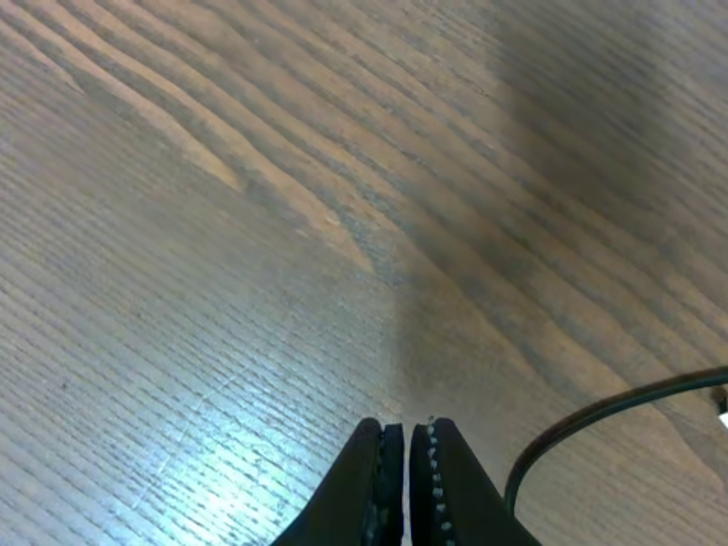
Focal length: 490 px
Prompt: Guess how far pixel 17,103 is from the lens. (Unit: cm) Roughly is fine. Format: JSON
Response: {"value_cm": 20}

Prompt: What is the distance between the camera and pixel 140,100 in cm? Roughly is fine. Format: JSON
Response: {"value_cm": 20}

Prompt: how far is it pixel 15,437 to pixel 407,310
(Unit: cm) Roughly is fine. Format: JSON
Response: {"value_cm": 15}

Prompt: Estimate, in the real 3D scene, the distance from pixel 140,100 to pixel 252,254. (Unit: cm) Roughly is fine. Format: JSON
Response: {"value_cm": 8}

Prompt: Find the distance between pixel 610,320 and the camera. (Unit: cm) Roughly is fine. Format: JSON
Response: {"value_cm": 18}

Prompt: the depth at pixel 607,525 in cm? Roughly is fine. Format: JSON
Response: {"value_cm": 18}

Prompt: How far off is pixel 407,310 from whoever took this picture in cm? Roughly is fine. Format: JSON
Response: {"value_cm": 19}

